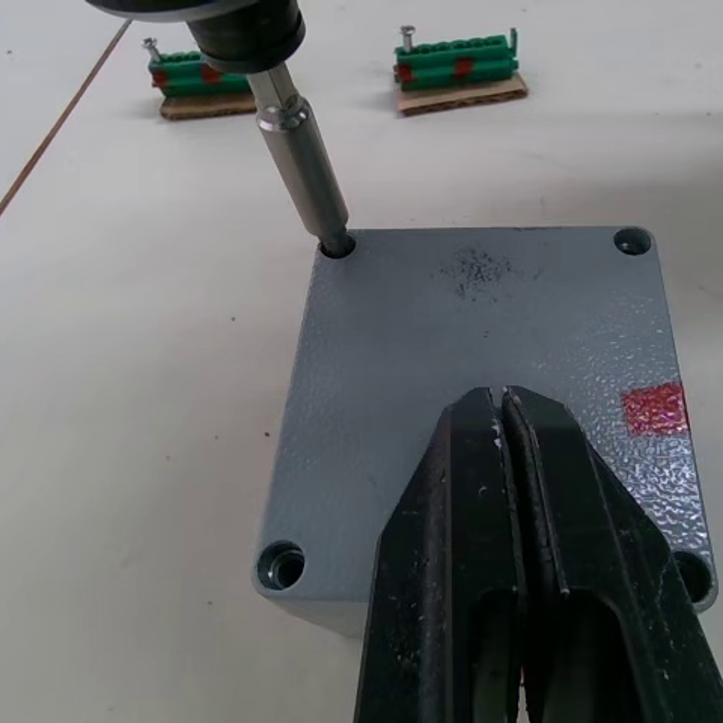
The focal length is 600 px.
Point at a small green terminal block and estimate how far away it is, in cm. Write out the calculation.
Pixel: (479, 59)
Edges: (396, 58), (515, 58)
Size in the image = 515 - 396 = 119 px
True size: about 4.7 cm
Depth = focal length * true size / size in the image = 600 * 4.7 / 119 = 23.7 cm
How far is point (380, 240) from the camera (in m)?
0.125
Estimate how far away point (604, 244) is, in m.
0.121
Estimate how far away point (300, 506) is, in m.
0.096
